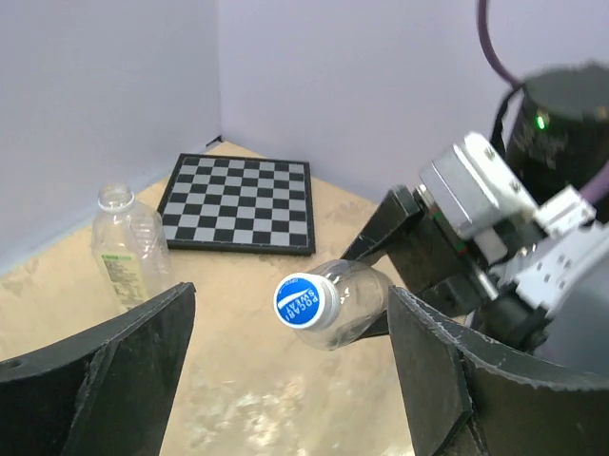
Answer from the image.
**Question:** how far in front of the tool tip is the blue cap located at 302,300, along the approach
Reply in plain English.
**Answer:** The approach-axis offset between the TCP and the blue cap located at 302,300 is 0.02 metres.

